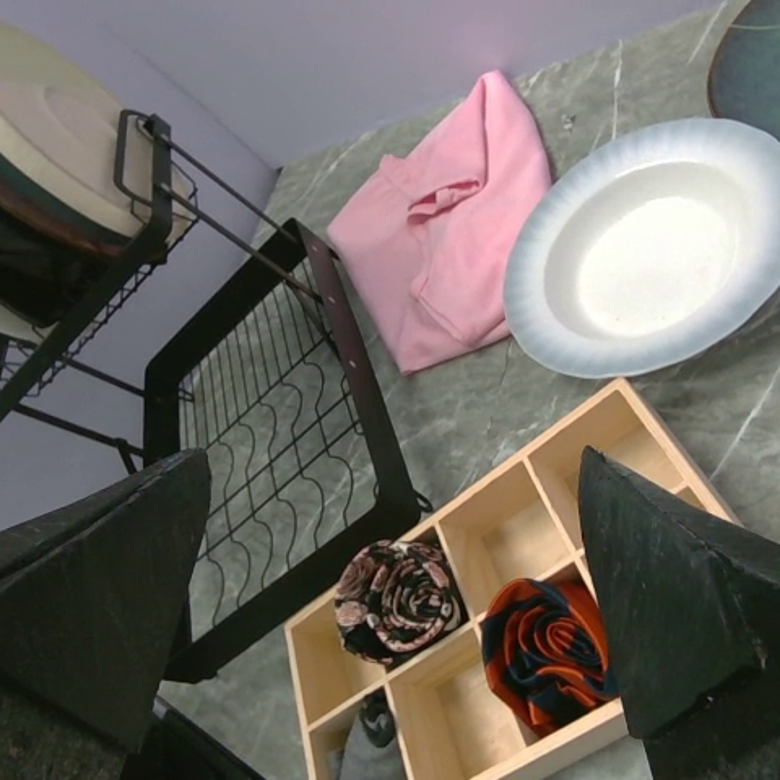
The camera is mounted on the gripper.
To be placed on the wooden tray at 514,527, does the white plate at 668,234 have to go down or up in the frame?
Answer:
down
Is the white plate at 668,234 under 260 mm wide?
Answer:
Yes.
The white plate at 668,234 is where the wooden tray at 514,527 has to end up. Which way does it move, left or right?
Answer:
right
